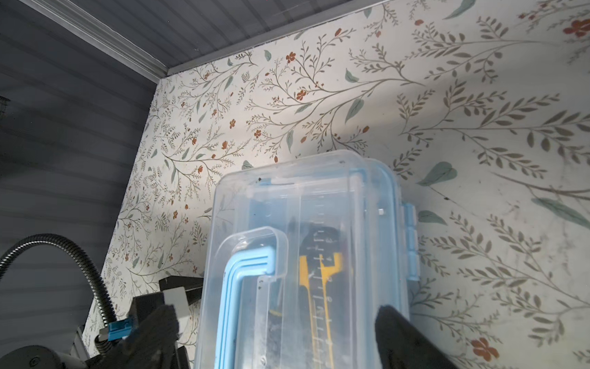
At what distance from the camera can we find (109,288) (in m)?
0.544

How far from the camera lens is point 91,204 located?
1.934ft

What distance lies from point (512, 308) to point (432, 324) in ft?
0.182

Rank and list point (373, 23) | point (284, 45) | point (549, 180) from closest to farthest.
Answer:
point (549, 180) < point (373, 23) < point (284, 45)

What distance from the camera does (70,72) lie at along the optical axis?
533mm

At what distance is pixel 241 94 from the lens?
42.7 cm

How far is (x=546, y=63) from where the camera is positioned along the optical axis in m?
0.210

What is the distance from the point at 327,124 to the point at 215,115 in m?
0.257

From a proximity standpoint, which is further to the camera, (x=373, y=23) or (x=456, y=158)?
(x=373, y=23)

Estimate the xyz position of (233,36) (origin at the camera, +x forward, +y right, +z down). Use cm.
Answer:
(50.0, -13.7, -30.3)

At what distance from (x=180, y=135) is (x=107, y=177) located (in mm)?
294

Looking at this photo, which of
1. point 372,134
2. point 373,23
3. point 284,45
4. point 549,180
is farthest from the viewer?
point 284,45

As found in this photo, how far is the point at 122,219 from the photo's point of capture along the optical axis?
0.591 meters

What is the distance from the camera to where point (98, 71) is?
1.899 feet

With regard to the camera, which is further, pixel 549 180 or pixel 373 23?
pixel 373 23

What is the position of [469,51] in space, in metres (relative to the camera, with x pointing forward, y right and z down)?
(0.242, 0.168, -0.121)

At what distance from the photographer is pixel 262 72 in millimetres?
407

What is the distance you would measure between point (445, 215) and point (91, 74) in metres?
0.810

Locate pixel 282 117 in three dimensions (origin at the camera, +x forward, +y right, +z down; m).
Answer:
(0.357, -0.020, -0.097)

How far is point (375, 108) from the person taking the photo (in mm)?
280

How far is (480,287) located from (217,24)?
568 mm

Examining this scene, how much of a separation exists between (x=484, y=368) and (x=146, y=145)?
73.4cm

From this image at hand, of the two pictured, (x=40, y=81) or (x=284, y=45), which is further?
(x=40, y=81)
